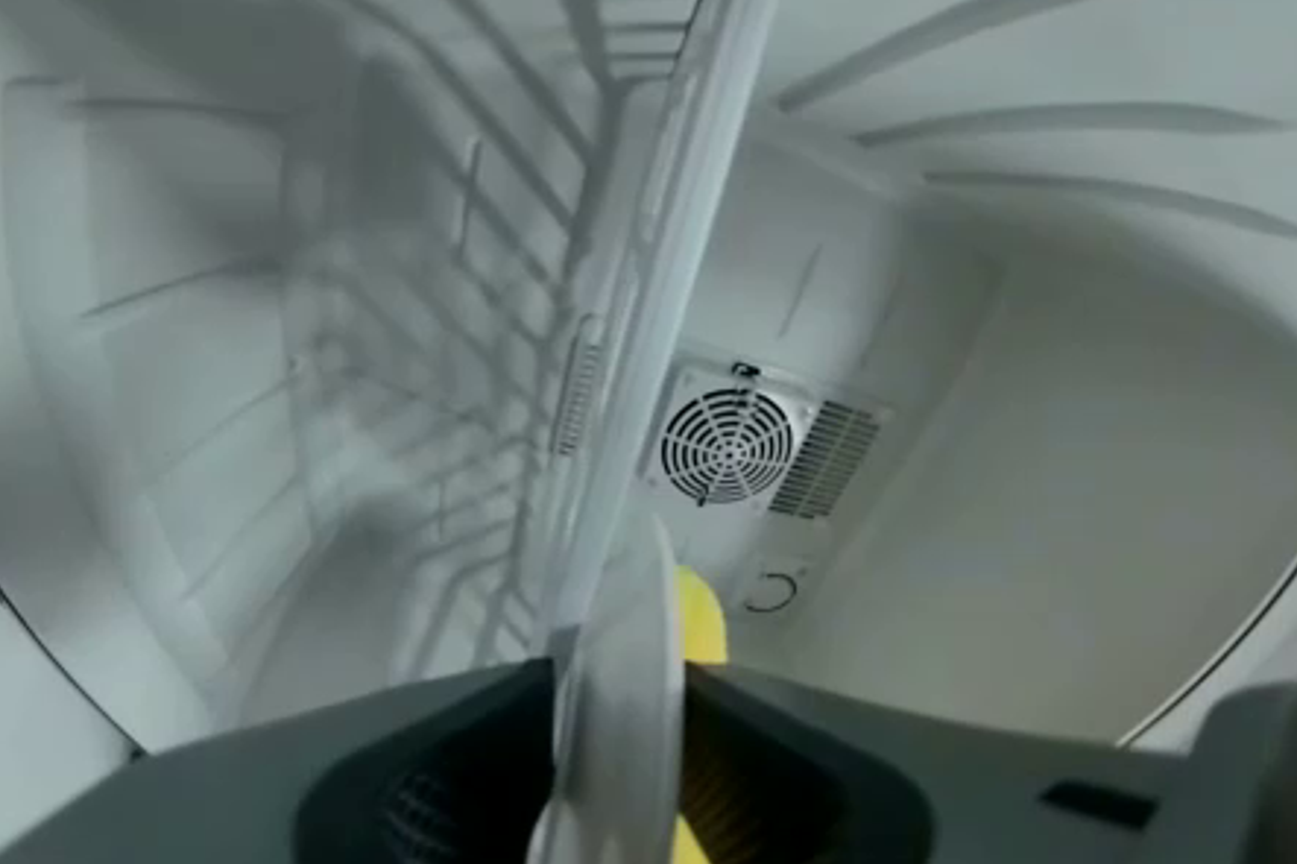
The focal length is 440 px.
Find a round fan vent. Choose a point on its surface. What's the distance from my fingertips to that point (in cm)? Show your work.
Where the fingertips would meet: at (654, 651), depth ≈ 11.0 cm
Round fan vent: at (727, 446), depth ≈ 25.9 cm
Ahead = object depth - fingertip depth = 25.9 - 11.0 = 14.9 cm
Right of the fingertips ≈ 5.3 cm
Down from the fingertips ≈ -5.5 cm
Distance = √(ahead² + right² + down²) = √(14.9² + 5.3² + (-5.5)²) = 16.7 cm
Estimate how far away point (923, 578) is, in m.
0.239
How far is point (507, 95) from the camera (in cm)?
17.2
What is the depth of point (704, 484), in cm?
27.8
